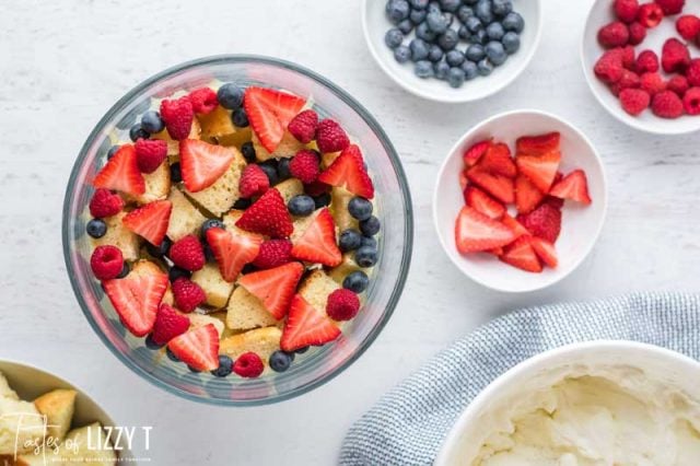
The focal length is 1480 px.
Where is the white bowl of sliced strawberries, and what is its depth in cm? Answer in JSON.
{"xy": [521, 200], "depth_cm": 97.2}
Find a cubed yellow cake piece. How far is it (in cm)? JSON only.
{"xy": [222, 188], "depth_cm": 85.2}
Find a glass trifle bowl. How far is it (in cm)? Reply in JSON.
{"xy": [384, 209], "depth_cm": 89.0}
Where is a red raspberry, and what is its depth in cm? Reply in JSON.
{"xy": [177, 117], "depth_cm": 83.1}
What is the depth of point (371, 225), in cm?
86.3
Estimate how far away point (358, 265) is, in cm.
86.6
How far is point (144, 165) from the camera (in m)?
0.83
